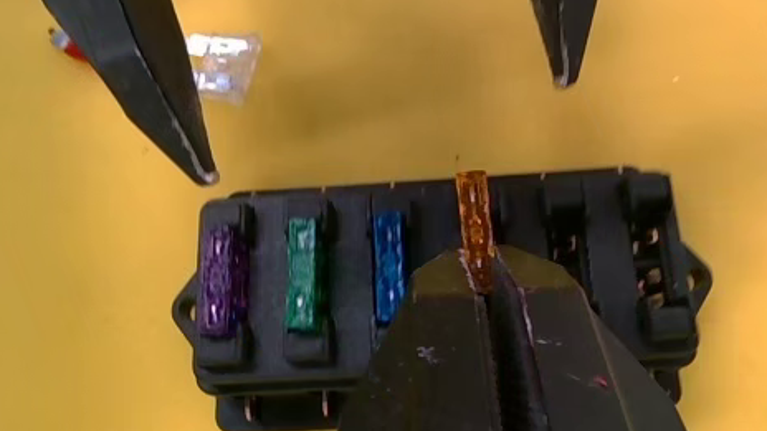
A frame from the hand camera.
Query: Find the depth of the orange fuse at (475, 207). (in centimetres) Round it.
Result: 11 centimetres
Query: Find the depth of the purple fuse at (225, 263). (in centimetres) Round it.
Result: 13 centimetres
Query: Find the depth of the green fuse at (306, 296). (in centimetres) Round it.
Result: 12 centimetres
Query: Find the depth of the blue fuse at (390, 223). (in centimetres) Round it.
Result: 13 centimetres
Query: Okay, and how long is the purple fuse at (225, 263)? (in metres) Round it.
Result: 0.02 metres
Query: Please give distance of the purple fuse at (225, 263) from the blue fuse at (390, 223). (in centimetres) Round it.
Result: 3 centimetres
